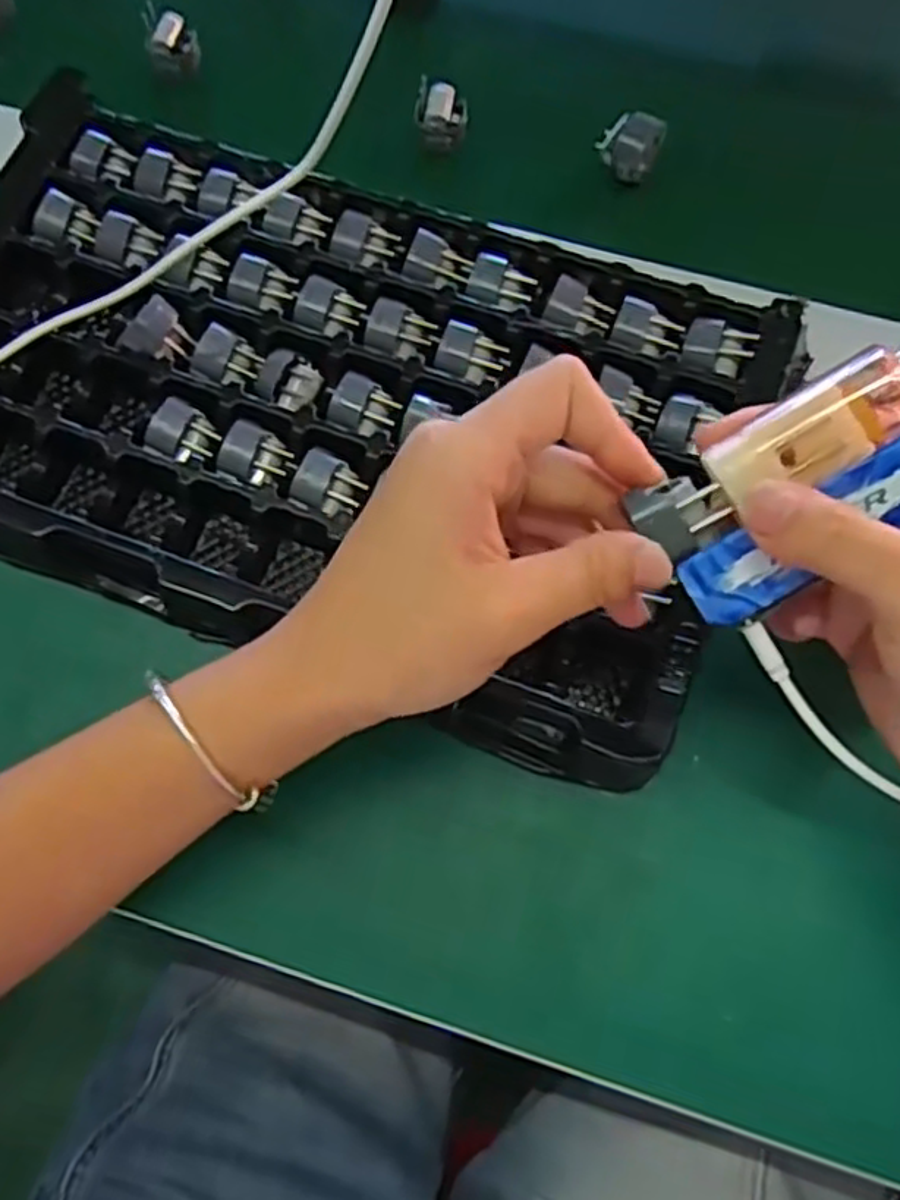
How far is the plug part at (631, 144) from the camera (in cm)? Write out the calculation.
Edge pixels: (661, 119), (615, 181)
Physical span ≈ 3.8 cm
Apparent span = √((661 - 615)² + (181 - 119)²) = 77 px
Focal length ≈ 900 px
Depth = focal length · physical span / apparent span = 900 · 3.8 / 77 = 44.4 cm
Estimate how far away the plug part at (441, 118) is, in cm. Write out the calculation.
Edge pixels: (440, 80), (440, 152)
Physical span ≈ 3.6 cm
Apparent span = 152 - 80 = 72 px
Depth = focal length · physical span / apparent span = 900 · 3.6 / 72 = 45.0 cm
